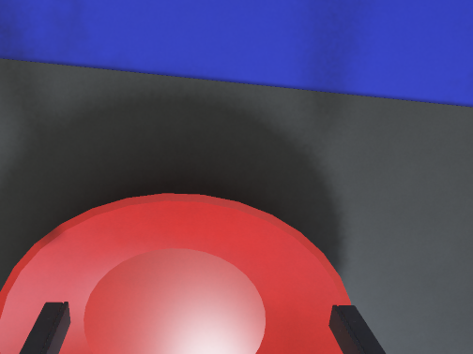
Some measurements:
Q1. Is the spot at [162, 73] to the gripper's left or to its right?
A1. left

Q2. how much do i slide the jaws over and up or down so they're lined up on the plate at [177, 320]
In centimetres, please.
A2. 0.9 cm left, 3.4 cm down

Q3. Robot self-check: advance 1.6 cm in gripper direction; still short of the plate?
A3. yes

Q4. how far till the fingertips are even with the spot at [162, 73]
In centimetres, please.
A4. 4.2 cm

